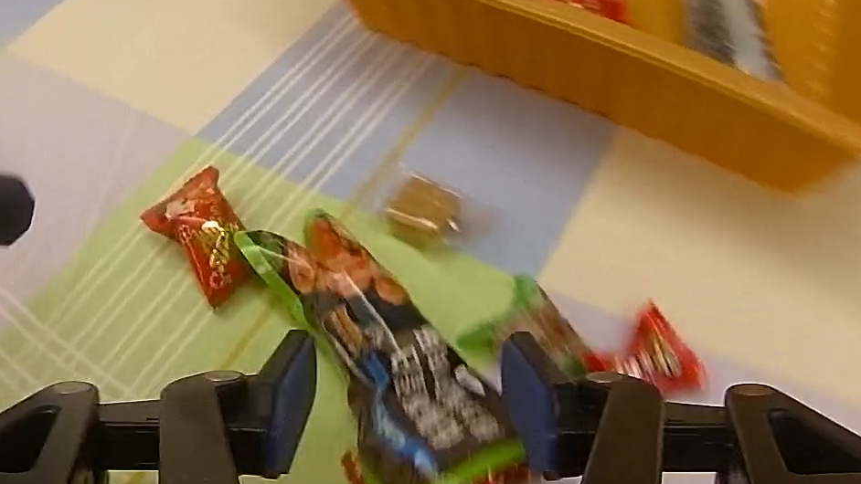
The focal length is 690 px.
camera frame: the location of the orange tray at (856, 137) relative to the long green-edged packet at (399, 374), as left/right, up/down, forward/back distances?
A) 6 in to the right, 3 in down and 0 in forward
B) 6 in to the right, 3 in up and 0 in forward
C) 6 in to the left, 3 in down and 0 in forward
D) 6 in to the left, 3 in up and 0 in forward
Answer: B
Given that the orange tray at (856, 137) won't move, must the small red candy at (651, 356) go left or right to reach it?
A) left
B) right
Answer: B
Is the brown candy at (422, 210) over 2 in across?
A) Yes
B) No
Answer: B
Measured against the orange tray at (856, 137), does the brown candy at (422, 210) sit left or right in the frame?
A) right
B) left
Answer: B
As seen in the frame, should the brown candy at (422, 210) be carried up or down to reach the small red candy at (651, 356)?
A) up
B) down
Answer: B
